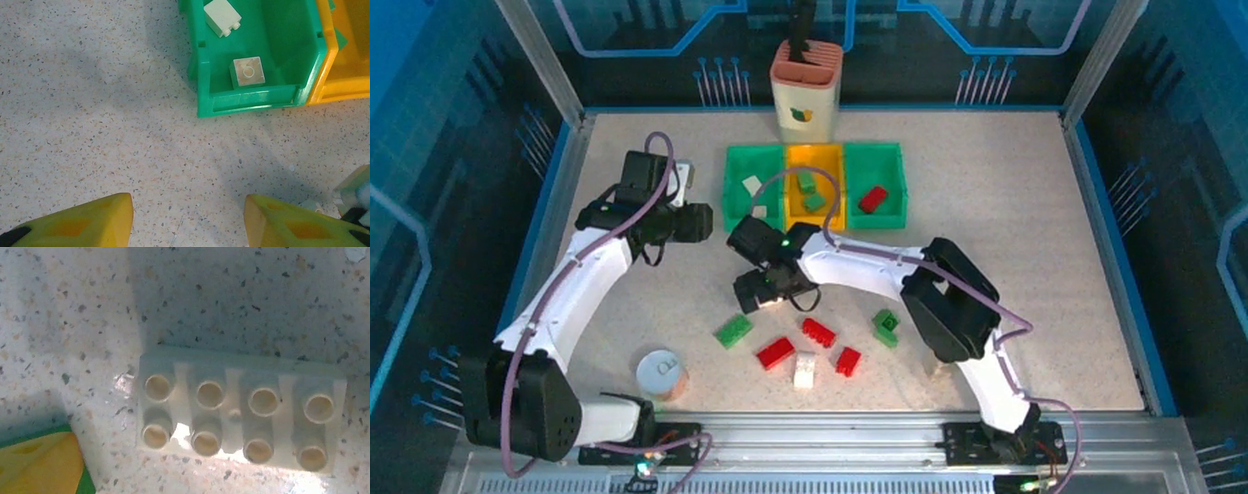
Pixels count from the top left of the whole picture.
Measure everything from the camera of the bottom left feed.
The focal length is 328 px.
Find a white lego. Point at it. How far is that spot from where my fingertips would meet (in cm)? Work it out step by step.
Where the fingertips would meet: pixel (231, 449), depth ≈ 9.3 cm
White lego: pixel (242, 412), depth ≈ 9.9 cm
Forward = object depth − fingertip depth = 9.9 − 9.3 = 0.6 cm
Right of the fingertips ≈ 0.3 cm
Down from the fingertips ≈ -0.9 cm
Straight-line distance = √(forward² + right² + down²) = √(0.6² + 0.3² + (-0.9)²) = 1.1 cm
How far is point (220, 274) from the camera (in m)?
0.11
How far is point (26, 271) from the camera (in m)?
0.12
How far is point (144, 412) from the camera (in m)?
0.10
